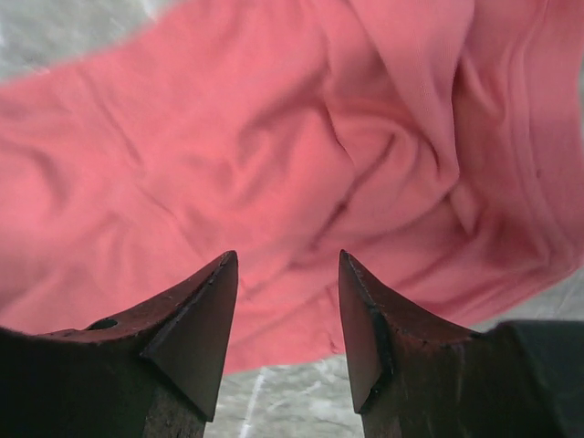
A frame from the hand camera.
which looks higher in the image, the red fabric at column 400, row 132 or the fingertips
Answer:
The red fabric at column 400, row 132.
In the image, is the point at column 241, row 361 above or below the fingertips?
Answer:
Below.
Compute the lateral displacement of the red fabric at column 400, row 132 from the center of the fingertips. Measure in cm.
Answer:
Right: 6.0cm.
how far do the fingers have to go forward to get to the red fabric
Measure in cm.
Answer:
Approximately 8.2cm.
